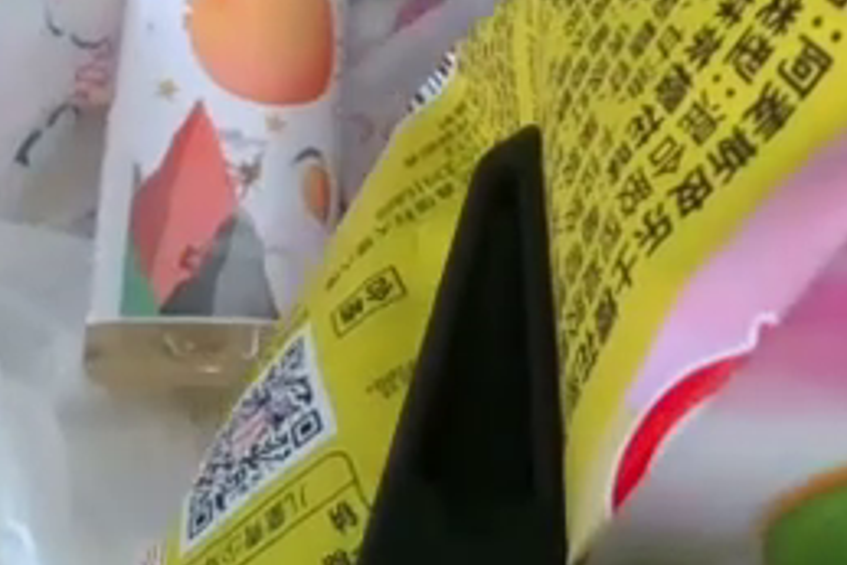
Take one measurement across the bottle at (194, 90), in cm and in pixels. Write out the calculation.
Physical size ~ 5.6 cm
Endpoints: (115, 83), (330, 102)
Size in pixels = sqrt((330 - 115)**2 + (102 - 83)**2) = 216 px
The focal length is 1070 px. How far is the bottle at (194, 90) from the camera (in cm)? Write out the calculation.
Depth = focal length * physical size / size in pixels = 1070 * 5.6 / 216 = 27.7 cm
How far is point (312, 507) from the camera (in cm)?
11.1
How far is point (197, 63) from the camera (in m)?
0.277
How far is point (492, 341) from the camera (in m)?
0.089
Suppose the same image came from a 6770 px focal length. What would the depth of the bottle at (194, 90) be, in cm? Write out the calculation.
Depth = focal length * physical size / size in pixels = 6770 * 5.6 / 216 = 175.5 cm
